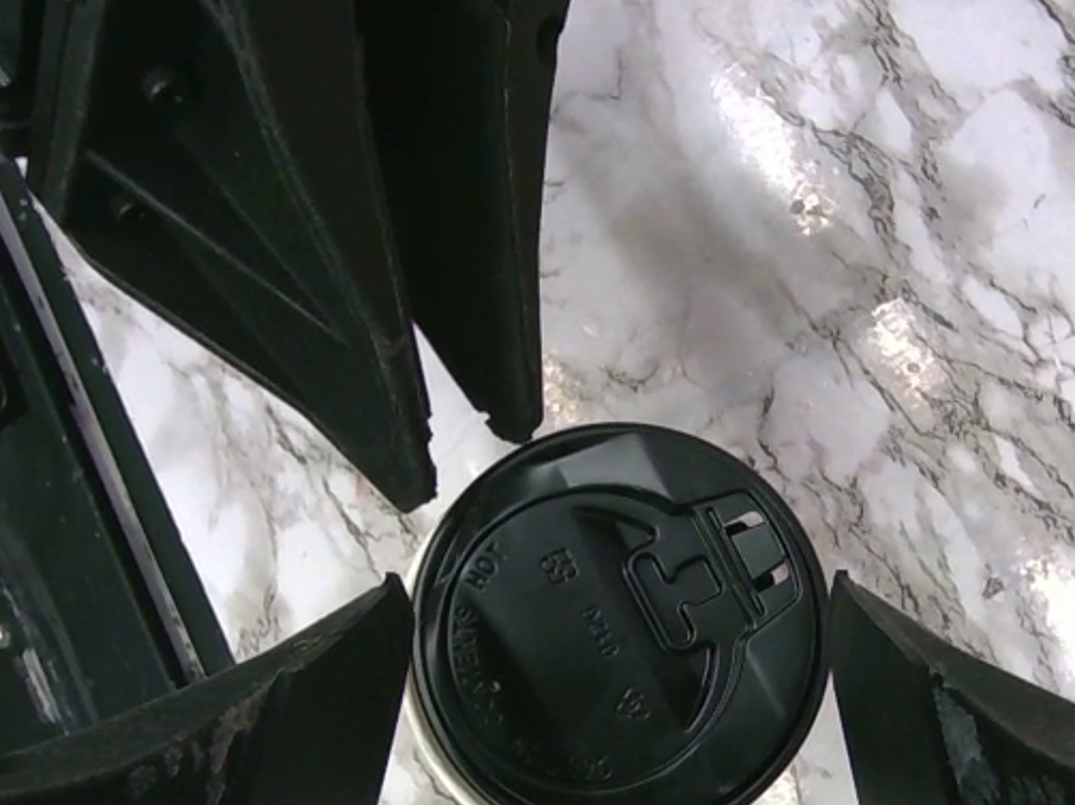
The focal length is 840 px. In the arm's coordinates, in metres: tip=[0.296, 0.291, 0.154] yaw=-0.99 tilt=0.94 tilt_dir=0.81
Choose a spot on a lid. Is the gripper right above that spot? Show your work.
Lid: pixel (624, 587)
Going straight down, the gripper lands at: (651, 597)
Gap right in the image: about -0.006 m
Gap up in the image: about 0.002 m
Image right, in the arm's axes = (cos(yaw), sin(yaw)) = (cos(-0.99), sin(-0.99)) = (0.549, -0.836)
Image up, in the arm's axes = (-sin(yaw), cos(yaw)) = (0.836, 0.549)
Move = gap right * image right + gap up * image up = -0.006 * (0.549, -0.836) + 0.002 * (0.836, 0.549) = (-0.002, 0.006) m
New position = tip + move = (0.296, 0.291) + (-0.002, 0.006) = (0.294, 0.297) m
Length of the move = sqrt((-0.002)^2 + 0.006^2) = 0.006 m
Lined up (within 0.02 m)? 0.006 < 0.02, so yes
